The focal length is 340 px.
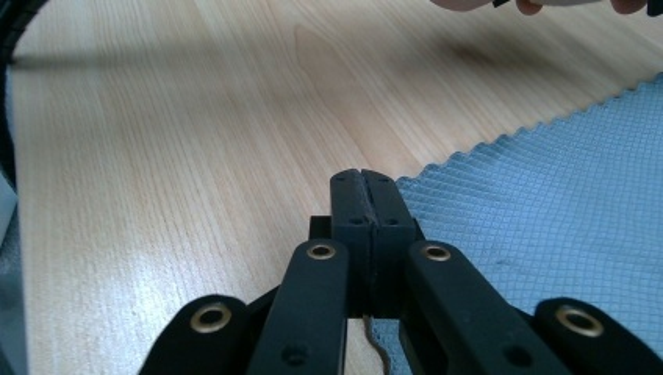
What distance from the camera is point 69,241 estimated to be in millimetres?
121

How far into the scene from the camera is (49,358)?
103 millimetres

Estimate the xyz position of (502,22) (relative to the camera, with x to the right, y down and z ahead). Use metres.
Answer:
(0.111, -0.107, 0.217)

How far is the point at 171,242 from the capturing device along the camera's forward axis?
123mm

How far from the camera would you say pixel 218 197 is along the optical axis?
0.13 meters

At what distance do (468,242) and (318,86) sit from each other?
0.333ft

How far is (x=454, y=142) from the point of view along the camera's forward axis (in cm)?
16.1

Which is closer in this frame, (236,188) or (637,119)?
(236,188)

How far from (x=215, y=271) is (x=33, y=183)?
0.08 metres

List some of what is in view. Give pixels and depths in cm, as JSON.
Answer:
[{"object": "cloth", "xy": [548, 188], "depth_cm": 15.1}]

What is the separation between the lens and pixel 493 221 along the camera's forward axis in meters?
0.14

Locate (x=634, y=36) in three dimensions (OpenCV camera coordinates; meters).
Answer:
(0.198, -0.099, 0.221)

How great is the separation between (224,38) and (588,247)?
0.20 m

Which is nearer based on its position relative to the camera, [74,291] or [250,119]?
[74,291]

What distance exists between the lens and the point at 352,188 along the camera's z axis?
0.10 m

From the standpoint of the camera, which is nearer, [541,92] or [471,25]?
[541,92]

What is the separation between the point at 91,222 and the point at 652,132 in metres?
0.27

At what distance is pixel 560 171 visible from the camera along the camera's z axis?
0.16 metres
